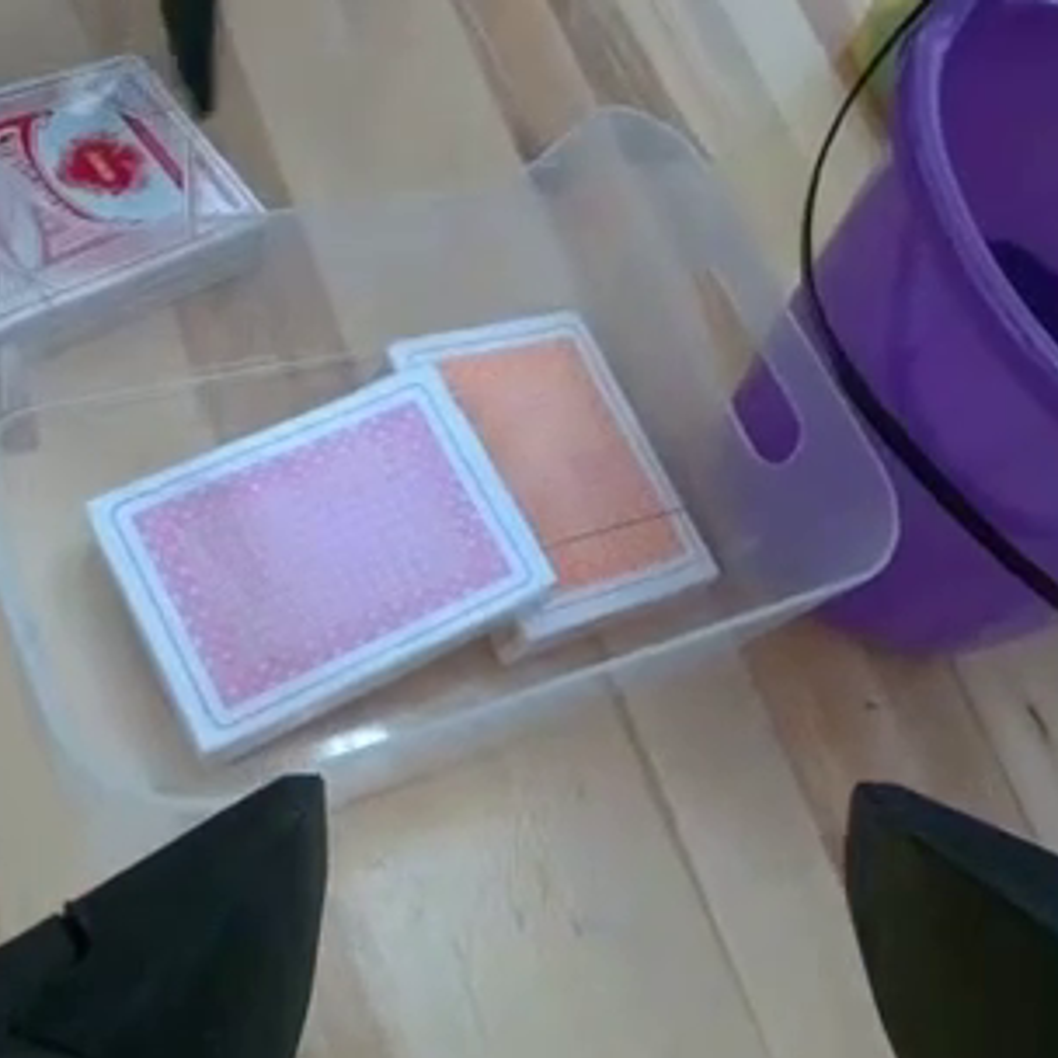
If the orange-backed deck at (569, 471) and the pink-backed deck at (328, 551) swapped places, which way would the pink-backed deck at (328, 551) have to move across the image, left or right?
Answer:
right
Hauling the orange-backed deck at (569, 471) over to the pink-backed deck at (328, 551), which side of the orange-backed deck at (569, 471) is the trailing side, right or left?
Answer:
right
